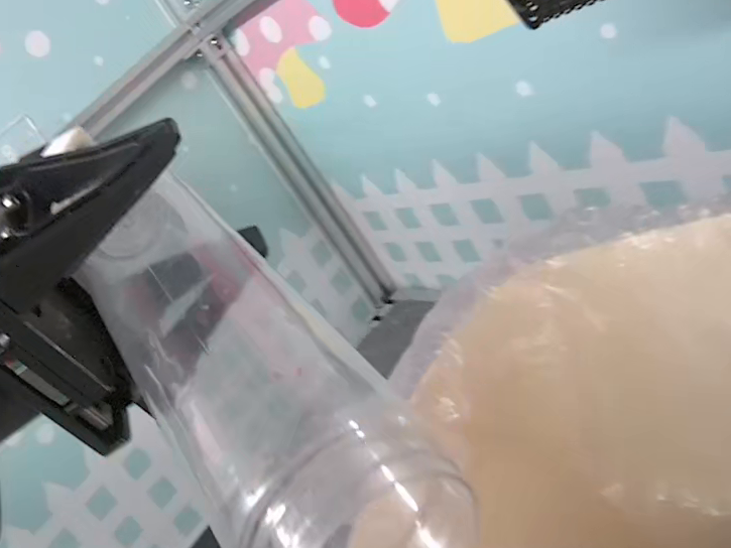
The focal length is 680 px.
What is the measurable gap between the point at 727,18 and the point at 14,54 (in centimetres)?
64.7

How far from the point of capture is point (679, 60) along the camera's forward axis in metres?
0.551

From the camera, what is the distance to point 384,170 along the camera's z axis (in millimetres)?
827

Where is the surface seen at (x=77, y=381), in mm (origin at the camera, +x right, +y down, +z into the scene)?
(-108, 38, 237)

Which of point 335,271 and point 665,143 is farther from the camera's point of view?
point 335,271

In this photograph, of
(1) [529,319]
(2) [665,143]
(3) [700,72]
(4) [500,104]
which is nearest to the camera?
(1) [529,319]

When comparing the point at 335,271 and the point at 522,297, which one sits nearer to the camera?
the point at 522,297

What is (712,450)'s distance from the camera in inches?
12.33

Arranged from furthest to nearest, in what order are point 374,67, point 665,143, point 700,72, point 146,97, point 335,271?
point 335,271 → point 146,97 → point 374,67 → point 665,143 → point 700,72

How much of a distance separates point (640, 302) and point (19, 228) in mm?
239

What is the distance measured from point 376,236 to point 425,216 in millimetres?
114

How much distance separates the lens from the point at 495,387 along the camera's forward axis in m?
0.300

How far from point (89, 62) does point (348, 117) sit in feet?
1.018

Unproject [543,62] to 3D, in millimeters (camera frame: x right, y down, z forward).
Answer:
(137, -163, 610)

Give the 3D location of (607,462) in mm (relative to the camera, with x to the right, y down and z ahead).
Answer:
(95, 73, 320)

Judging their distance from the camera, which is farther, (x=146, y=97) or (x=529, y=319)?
(x=146, y=97)

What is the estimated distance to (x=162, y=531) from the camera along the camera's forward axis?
0.810 m

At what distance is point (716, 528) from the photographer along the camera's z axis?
325mm

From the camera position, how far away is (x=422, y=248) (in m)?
0.889

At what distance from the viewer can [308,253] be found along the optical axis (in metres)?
0.936

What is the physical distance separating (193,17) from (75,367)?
0.638 meters

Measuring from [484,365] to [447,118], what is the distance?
45.2cm

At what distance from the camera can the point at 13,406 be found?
24.3cm
